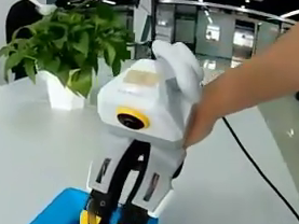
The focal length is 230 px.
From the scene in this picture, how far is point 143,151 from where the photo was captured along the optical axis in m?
0.230

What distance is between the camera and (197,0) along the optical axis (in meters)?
5.391

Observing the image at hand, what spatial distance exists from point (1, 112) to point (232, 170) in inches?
27.07

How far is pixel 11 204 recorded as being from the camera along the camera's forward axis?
10.92 inches

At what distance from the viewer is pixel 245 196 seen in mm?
341

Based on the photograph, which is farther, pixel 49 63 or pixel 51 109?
pixel 51 109

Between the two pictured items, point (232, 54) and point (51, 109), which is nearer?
point (51, 109)

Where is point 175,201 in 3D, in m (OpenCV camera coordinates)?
(0.041, 0.134, 0.323)

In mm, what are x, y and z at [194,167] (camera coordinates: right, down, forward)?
(87, 103, 417)

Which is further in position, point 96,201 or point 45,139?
point 45,139

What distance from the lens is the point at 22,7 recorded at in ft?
4.303

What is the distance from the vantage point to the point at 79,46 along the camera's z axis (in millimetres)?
506

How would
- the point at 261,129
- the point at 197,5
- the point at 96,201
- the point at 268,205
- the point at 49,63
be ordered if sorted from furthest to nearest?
the point at 197,5
the point at 261,129
the point at 49,63
the point at 268,205
the point at 96,201

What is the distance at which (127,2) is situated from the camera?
5019 millimetres

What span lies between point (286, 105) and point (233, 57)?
2.083m

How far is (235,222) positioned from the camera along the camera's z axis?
0.285 m

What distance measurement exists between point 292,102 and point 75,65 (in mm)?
4914

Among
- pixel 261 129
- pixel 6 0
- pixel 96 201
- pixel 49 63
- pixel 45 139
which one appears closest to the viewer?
pixel 96 201

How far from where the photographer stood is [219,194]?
0.345 m

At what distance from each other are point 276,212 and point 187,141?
225mm

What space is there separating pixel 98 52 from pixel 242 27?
573.3cm

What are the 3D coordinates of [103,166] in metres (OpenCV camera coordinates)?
(-0.044, 0.052, 0.210)

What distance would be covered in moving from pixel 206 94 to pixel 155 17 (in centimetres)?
185.5
